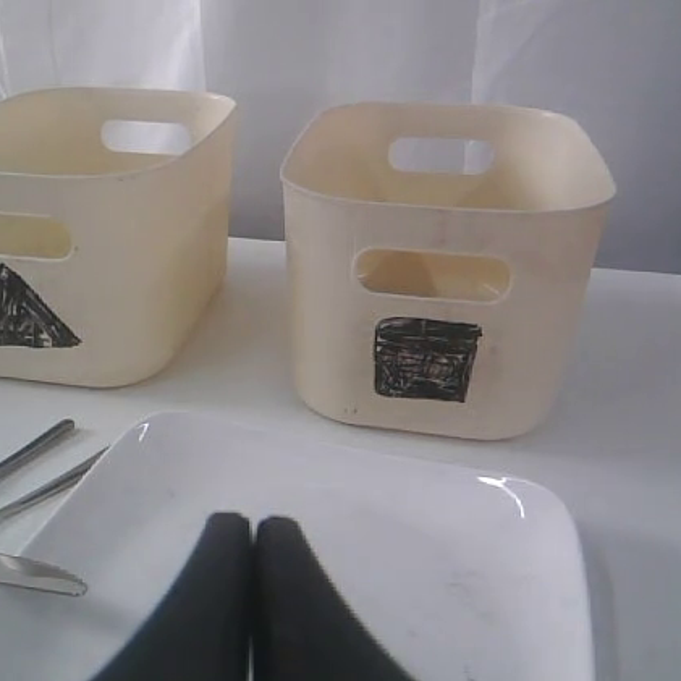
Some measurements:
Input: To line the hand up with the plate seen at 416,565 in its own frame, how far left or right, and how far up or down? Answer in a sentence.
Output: You'd move 7.8 cm to the right and 14.4 cm down.
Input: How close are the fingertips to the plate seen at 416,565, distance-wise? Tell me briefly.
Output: 26.3 cm, roughly.
